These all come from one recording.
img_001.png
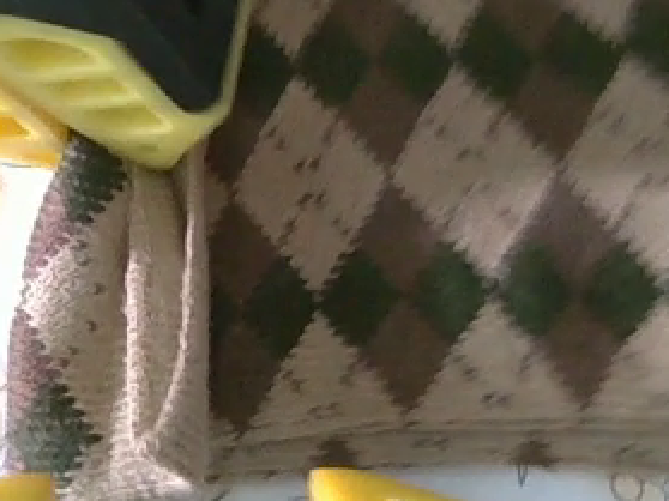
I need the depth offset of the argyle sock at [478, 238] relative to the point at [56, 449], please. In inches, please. 0.9
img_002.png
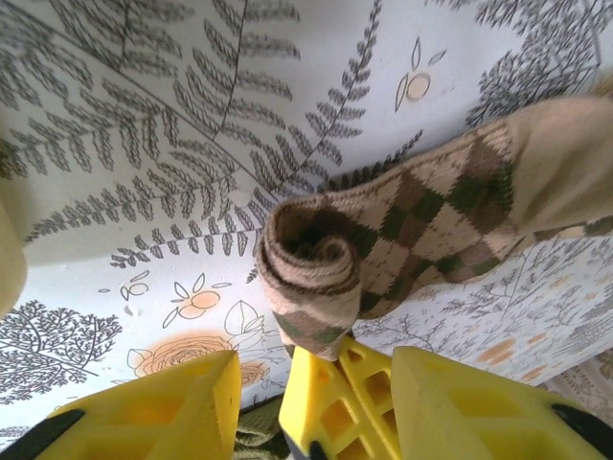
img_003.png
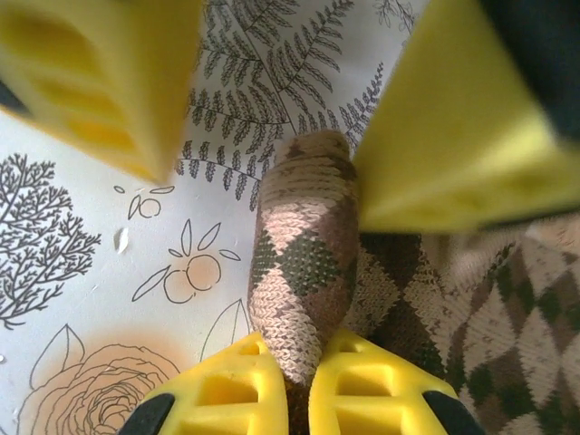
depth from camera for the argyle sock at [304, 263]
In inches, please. 3.0
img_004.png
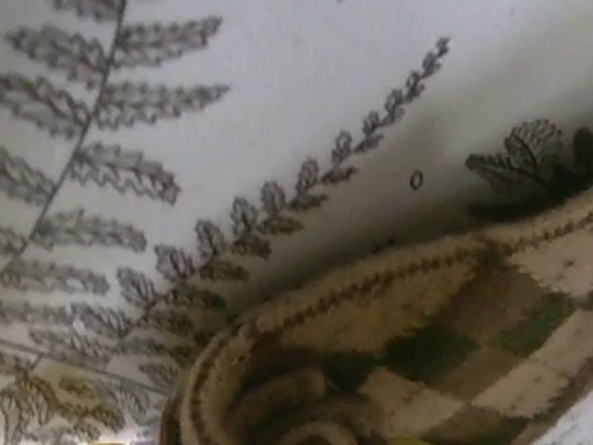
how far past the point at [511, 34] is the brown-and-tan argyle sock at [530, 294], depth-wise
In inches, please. 0.9
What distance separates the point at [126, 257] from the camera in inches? 2.6
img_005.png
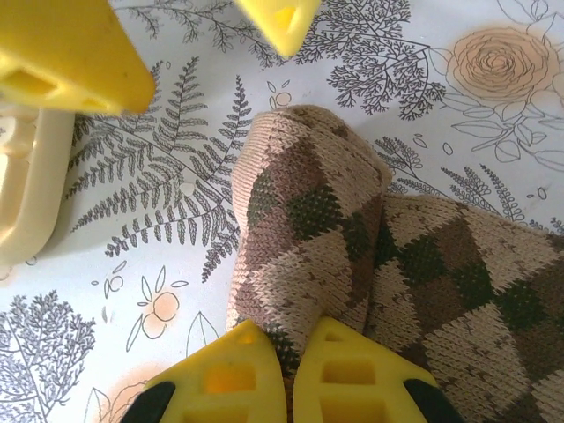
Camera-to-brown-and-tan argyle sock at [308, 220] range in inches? 3.3
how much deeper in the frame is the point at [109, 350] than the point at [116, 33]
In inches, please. 1.2
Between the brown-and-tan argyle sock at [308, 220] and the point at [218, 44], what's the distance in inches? 5.2
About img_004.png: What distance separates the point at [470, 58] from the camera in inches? 2.7
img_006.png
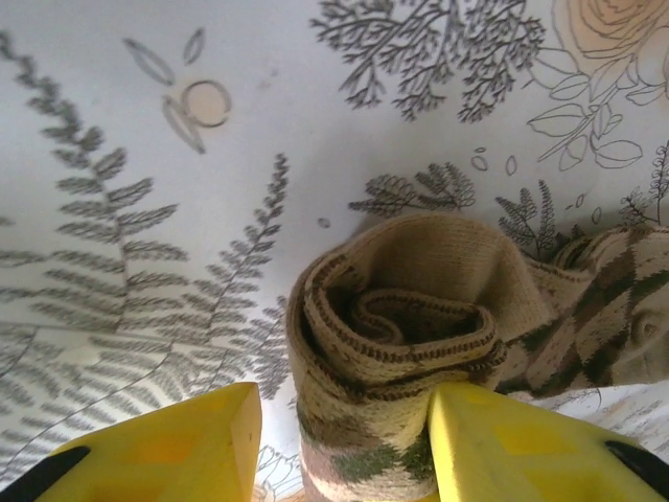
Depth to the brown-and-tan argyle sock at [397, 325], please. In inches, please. 3.6
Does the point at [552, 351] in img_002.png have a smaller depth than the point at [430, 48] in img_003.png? nope
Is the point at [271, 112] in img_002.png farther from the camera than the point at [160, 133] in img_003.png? yep
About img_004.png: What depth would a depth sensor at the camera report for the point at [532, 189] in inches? 3.7
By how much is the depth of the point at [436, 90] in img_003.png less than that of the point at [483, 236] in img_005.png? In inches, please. 1.4
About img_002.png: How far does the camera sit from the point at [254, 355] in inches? 7.2
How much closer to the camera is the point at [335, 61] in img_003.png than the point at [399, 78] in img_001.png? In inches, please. 1.0
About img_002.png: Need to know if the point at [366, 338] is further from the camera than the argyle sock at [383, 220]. yep
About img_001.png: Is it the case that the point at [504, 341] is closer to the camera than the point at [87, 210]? nope
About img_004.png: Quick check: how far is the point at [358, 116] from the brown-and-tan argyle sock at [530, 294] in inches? 1.5
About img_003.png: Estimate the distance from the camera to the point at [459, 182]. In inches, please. 2.2
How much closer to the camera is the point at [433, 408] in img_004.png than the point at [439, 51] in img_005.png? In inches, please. 1.8
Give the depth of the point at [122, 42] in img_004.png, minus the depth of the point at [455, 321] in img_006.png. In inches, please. -1.7
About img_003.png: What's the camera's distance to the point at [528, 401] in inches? 5.3
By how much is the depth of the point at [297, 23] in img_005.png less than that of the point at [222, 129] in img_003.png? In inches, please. 1.9
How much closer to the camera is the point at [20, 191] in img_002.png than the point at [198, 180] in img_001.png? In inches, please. 2.5
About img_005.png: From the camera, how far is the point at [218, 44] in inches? 6.9
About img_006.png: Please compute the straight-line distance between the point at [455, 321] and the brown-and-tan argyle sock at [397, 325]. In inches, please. 0.5
